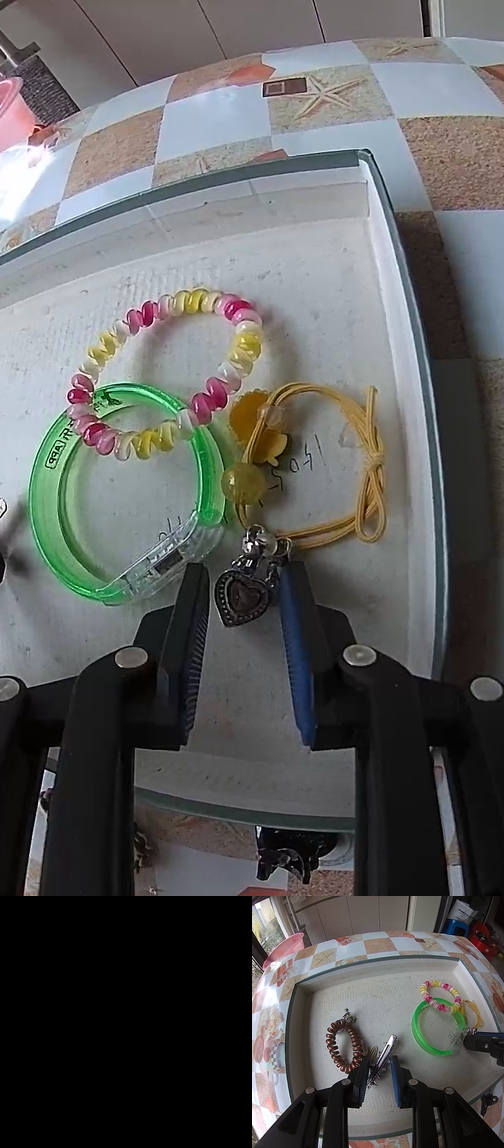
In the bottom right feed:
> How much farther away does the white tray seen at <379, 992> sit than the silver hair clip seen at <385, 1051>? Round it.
0.04 m
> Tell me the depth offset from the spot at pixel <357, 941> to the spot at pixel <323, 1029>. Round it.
-0.09 m
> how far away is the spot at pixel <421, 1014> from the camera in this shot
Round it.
0.15 m
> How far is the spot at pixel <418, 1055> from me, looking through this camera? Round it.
0.13 m
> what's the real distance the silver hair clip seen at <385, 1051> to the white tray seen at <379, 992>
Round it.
0.09 m
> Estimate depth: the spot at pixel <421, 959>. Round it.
0.16 m
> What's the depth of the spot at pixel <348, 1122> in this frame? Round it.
0.10 m
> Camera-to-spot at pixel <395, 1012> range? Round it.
0.15 m
